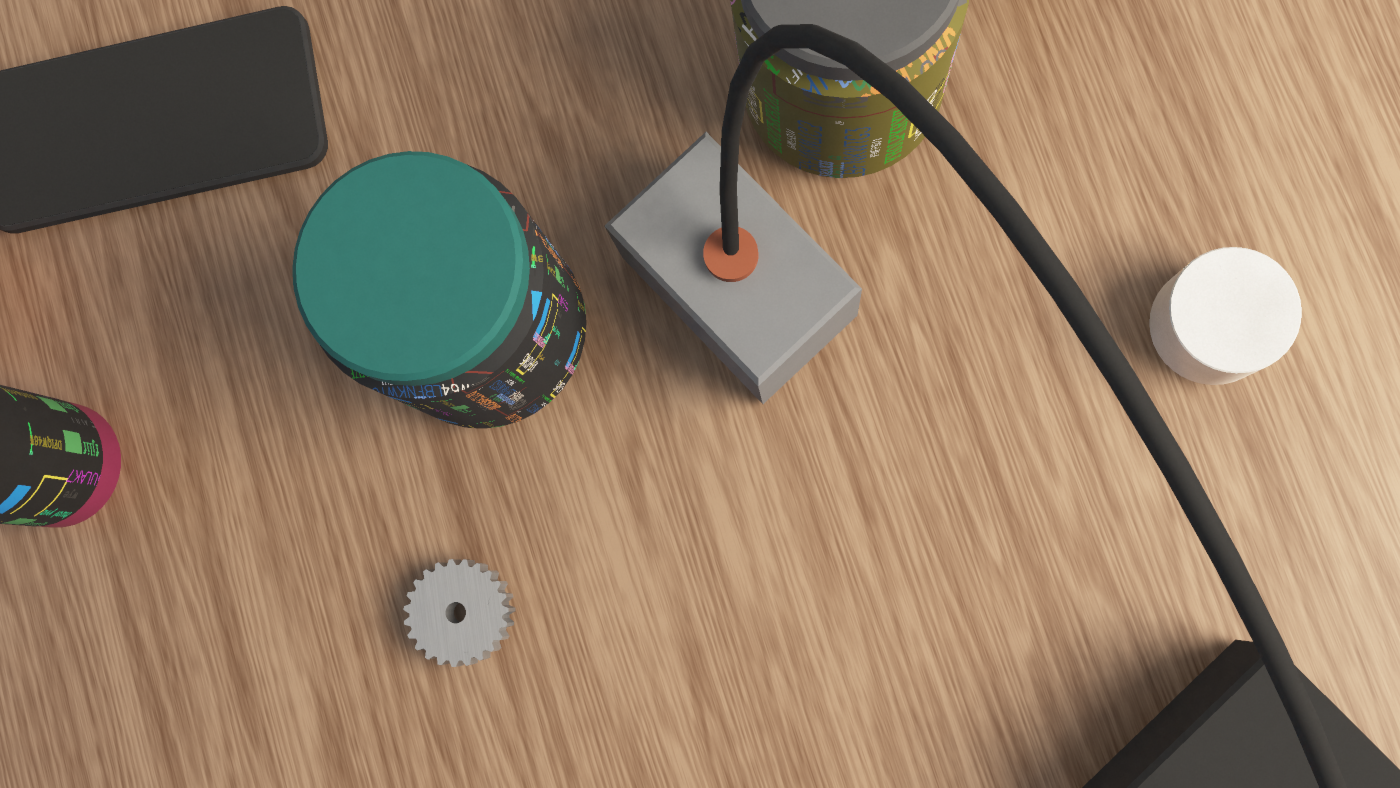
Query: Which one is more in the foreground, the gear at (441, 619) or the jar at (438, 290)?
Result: jar
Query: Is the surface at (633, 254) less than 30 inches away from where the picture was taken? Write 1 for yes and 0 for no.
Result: 1
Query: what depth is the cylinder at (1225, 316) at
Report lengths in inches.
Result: 20.0
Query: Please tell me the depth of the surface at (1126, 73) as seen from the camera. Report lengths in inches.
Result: 21.9
